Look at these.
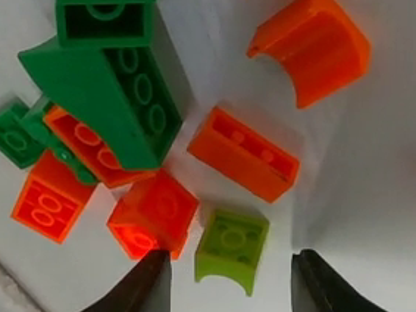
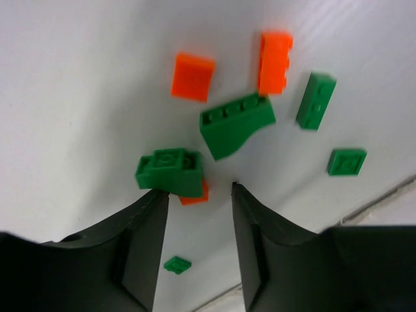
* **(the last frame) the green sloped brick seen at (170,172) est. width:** 0.02 m
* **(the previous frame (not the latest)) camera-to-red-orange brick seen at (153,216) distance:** 0.14 m
